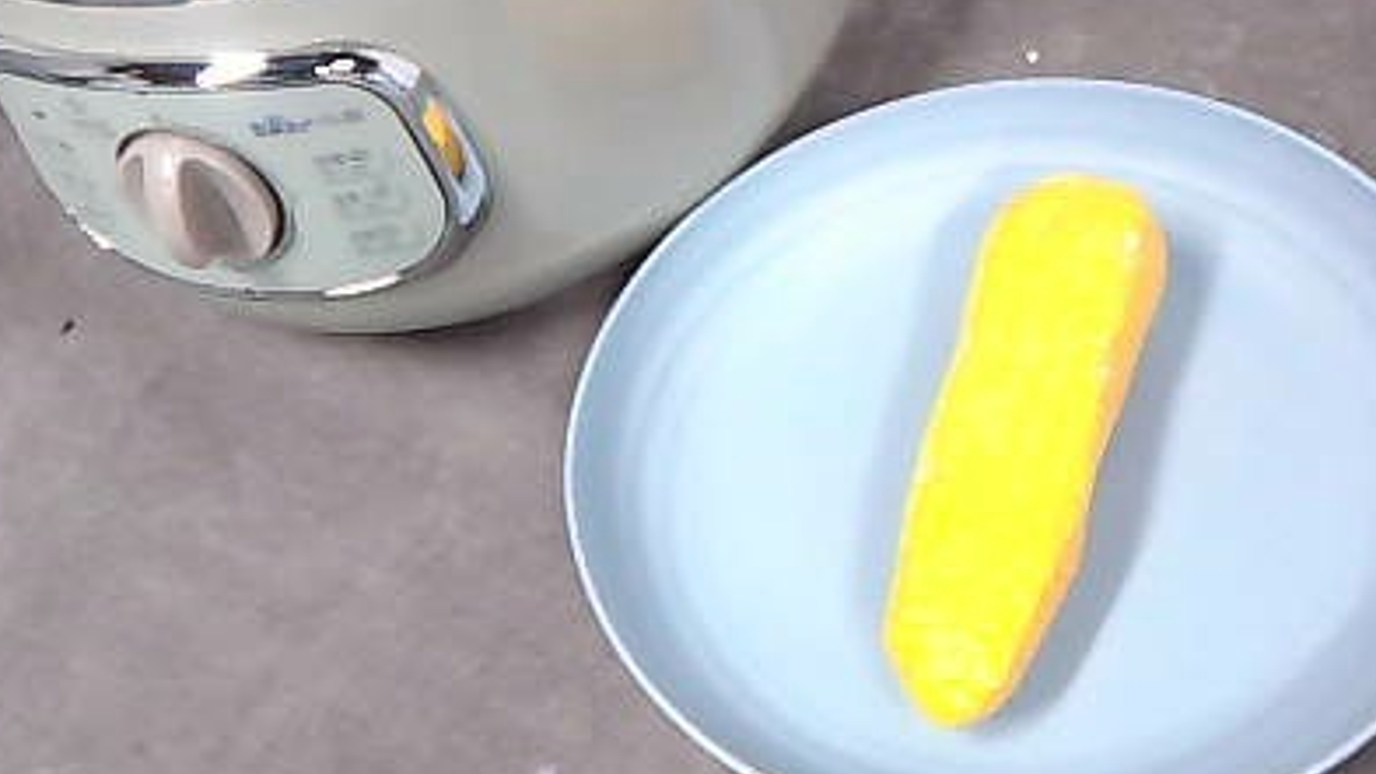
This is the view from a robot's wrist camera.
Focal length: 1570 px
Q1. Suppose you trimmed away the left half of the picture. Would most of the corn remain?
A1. yes

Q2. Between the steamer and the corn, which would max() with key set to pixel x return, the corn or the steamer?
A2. the corn

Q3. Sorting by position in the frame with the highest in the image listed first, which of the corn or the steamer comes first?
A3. the steamer

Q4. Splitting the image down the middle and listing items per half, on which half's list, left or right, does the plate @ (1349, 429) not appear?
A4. left

